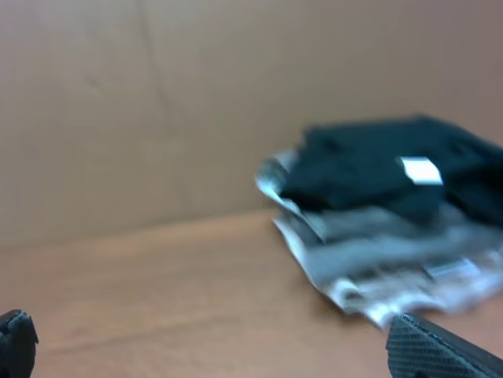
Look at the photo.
> Camera distance of the black garment at (x=347, y=175)? Give it in inches. Digits only.
14.8
> Tell me the distance from the viewpoint to the small white label at (x=422, y=172). Give it in inches. Digits only.
14.2
> In order to align with the black garment at (x=347, y=175), should the arm translate left or right?
right
